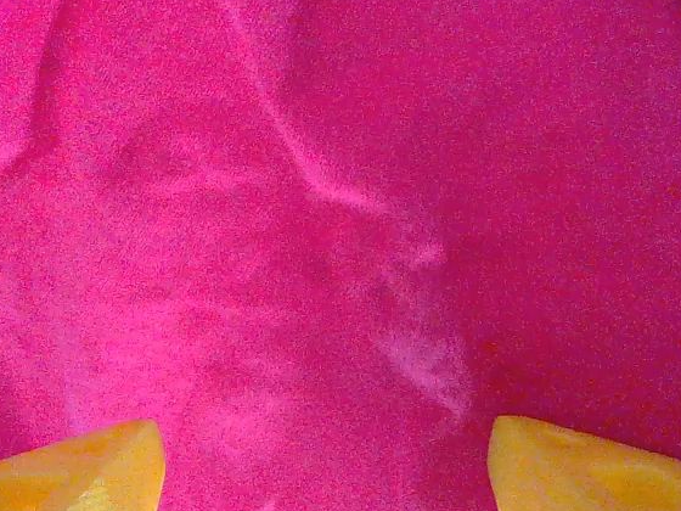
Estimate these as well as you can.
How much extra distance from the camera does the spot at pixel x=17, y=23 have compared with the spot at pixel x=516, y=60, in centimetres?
3.2
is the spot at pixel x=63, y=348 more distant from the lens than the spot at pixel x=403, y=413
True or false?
True.
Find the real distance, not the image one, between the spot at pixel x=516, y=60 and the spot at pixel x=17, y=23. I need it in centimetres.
11.6
